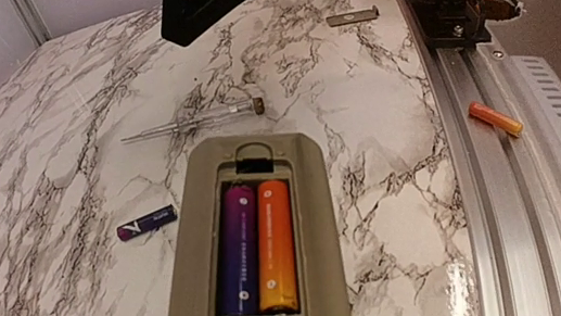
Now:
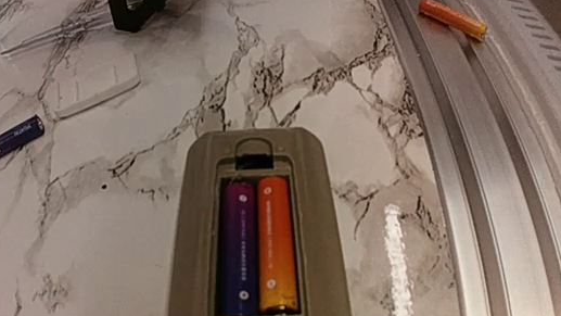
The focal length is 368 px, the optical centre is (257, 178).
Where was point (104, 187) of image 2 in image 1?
hidden
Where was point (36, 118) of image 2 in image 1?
[171, 207]
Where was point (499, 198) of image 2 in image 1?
[520, 271]
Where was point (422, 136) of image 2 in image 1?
[465, 226]
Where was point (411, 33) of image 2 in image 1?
[462, 135]
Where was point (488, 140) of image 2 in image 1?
[516, 226]
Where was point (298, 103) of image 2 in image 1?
[377, 203]
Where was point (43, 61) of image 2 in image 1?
[163, 152]
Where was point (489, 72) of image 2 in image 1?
[522, 165]
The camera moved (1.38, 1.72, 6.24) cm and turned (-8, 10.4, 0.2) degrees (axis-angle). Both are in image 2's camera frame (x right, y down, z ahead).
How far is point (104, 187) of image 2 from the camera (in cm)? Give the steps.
Match in image 1: hidden, so can't triangulate
Depth ≈ 14.5 cm
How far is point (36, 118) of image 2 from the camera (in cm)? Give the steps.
Match in image 1: (171, 207)
Lens distortion: too large to triangulate
Depth ≈ 16.3 cm
